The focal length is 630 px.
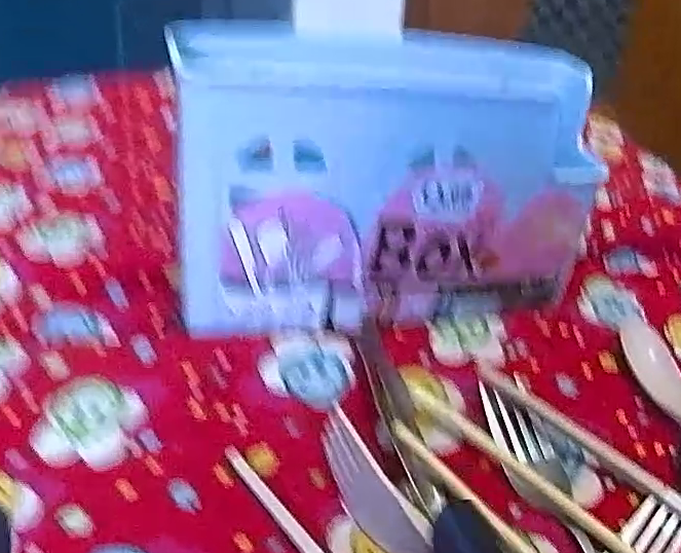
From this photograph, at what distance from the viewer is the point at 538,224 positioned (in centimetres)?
27.1

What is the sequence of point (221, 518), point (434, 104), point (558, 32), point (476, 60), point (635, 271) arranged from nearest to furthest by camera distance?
point (221, 518)
point (434, 104)
point (476, 60)
point (635, 271)
point (558, 32)

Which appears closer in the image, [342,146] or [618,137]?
[342,146]

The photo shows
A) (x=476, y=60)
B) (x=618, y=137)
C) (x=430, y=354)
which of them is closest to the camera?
(x=430, y=354)

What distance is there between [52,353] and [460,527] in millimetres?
194

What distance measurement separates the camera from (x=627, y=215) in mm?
386

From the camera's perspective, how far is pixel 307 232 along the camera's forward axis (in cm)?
23.7

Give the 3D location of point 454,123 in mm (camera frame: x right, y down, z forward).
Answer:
(43, -56, 228)

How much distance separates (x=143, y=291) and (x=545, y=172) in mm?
193

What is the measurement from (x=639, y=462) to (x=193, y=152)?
0.204 meters

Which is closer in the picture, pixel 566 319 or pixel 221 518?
pixel 221 518

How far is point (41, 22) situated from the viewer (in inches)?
28.48

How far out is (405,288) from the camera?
0.870 feet

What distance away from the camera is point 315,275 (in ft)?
0.817

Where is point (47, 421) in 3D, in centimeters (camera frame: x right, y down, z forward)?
(-10.5, 5.2, 20.7)

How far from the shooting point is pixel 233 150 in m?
0.216

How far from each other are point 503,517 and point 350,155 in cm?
13.6

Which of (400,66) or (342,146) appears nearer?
(342,146)

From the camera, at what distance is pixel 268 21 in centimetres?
143.7

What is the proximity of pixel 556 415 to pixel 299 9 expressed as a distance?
1554mm

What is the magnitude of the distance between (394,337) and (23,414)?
0.153m

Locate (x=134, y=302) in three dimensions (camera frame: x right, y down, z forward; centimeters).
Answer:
(-9.7, 1.2, 28.9)

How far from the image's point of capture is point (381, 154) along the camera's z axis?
8.95 inches
